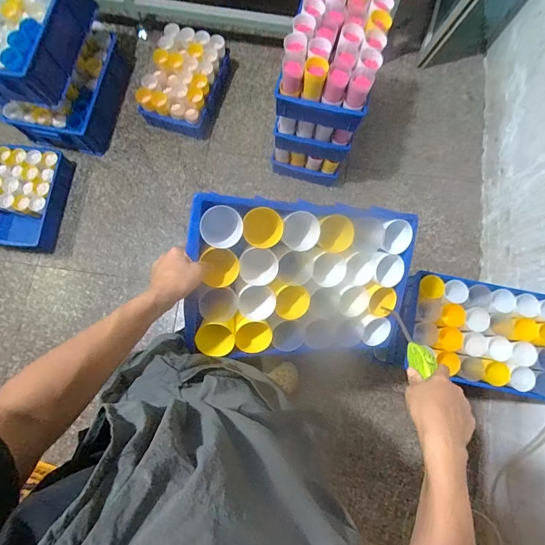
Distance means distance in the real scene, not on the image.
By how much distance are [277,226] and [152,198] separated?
1.019m

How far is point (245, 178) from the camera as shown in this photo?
1417mm

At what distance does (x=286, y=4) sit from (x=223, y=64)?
48.4 centimetres

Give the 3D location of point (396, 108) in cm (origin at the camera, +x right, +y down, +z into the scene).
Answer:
(51.2, -67.7, 141.6)

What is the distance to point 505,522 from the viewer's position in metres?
0.999

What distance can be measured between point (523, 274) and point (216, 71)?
132.8cm

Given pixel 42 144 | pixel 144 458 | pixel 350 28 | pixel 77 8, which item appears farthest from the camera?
pixel 42 144

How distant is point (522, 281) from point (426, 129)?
2.315 ft

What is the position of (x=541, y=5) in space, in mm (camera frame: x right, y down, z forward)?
(888, -880, 1131)

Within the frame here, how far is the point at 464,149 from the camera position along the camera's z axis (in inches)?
54.86

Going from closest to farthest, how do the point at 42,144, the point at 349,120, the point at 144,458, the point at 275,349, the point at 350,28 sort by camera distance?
the point at 144,458 < the point at 275,349 < the point at 350,28 < the point at 349,120 < the point at 42,144

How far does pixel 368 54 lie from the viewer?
0.914 meters

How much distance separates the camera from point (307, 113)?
1046 millimetres

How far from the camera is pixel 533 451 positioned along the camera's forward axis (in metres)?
0.958

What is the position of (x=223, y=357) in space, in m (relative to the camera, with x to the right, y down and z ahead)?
(-0.081, 0.141, 0.572)

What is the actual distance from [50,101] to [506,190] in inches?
63.71

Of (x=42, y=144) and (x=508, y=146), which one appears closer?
(x=508, y=146)

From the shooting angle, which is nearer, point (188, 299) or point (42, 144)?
point (188, 299)

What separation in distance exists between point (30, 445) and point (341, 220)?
48.8cm

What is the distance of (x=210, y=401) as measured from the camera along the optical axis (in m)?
0.388

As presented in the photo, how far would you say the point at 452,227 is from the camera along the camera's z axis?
4.460ft

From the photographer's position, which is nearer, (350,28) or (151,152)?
(350,28)

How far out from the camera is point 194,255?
1.675 ft
